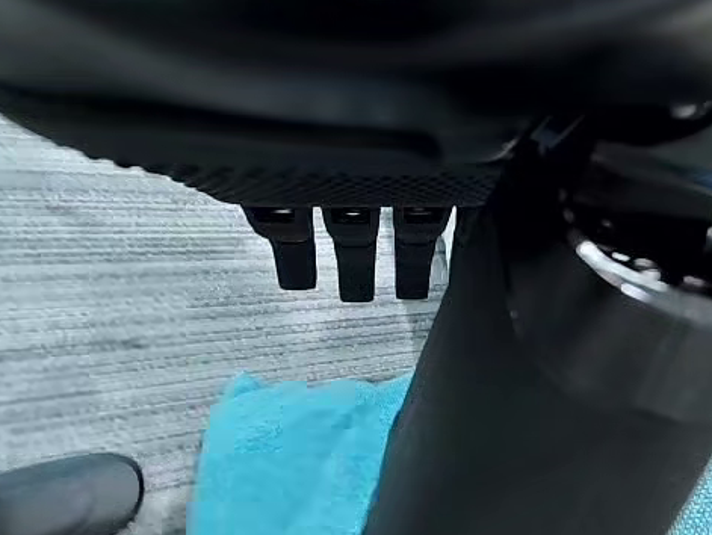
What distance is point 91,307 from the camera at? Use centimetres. 49.4
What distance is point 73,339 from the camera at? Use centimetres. 48.1
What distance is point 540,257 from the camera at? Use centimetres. 5.9
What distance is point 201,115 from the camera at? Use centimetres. 6.0
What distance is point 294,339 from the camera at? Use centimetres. 52.4
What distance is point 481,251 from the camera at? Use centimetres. 6.7
